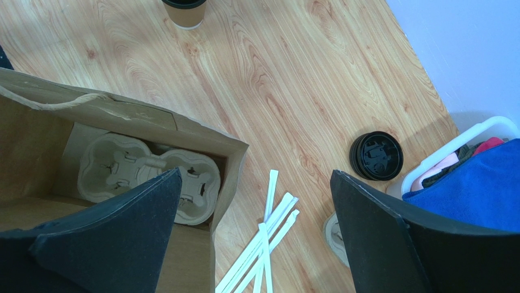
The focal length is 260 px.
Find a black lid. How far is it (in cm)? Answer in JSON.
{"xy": [376, 151], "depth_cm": 48.8}
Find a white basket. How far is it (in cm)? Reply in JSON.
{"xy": [499, 127], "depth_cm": 45.9}
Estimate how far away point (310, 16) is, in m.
0.534
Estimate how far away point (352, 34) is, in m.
0.547
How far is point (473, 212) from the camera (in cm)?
39.1
